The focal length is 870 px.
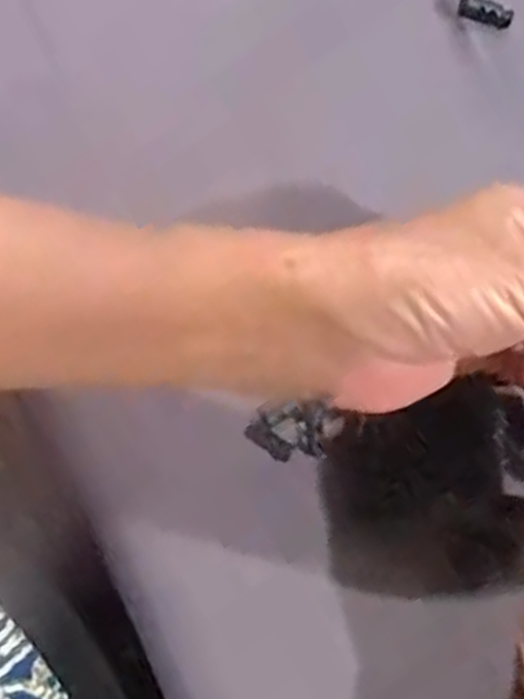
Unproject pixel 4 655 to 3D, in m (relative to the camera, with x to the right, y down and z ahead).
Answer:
(-0.096, 0.114, 0.319)

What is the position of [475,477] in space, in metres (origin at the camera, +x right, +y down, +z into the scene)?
(0.084, 0.051, 0.347)

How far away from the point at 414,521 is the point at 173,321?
0.137 metres

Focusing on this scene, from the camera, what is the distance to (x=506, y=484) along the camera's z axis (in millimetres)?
345

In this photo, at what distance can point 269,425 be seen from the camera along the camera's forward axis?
1.106 ft

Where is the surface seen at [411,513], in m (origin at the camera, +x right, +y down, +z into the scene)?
(0.058, 0.064, 0.342)

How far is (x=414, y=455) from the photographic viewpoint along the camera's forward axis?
0.349 metres

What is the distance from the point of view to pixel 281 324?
0.863 ft

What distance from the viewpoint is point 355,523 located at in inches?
13.29

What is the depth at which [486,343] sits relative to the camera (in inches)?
10.34

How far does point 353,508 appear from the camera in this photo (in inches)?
13.36

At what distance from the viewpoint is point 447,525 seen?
34.0 cm

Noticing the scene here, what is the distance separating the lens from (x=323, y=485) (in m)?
0.339
